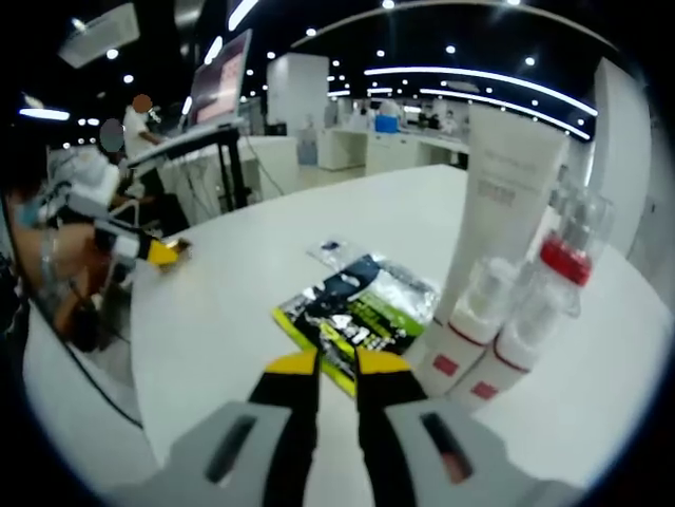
I'd like the distance from the camera to the tall white tube seen at (506, 201).
92 mm
I'd like the distance from the camera to the small flat sachet seen at (329, 251).
299 mm
I'd like the distance from the camera to the point at (386, 79).
4323 mm
I'd like the distance from the camera to the point at (277, 143).
1746 mm
